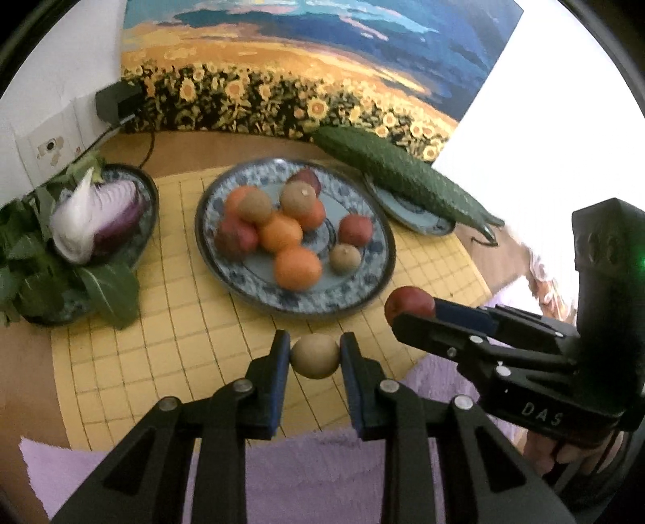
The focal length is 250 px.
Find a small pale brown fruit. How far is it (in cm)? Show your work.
Pixel: (298, 195)
Edge pixels: (281, 193), (313, 205)
Apparent span = sqrt((313 - 281)^2 + (205 - 193)^2) = 34 px
Actual span: about 2.4 cm
Distance = focal length * actual span / apparent span = 250 * 2.4 / 34 = 17.6 cm
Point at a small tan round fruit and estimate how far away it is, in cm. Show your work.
Pixel: (314, 353)
Edge pixels: (315, 333), (315, 379)
Apparent span = 379 - 333 = 46 px
Actual span: about 2.2 cm
Distance = focal length * actual span / apparent span = 250 * 2.2 / 46 = 12.0 cm
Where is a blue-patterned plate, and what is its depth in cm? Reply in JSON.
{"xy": [334, 295], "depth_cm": 18.7}
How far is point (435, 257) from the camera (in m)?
0.260
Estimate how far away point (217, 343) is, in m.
0.152
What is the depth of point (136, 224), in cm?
13.9
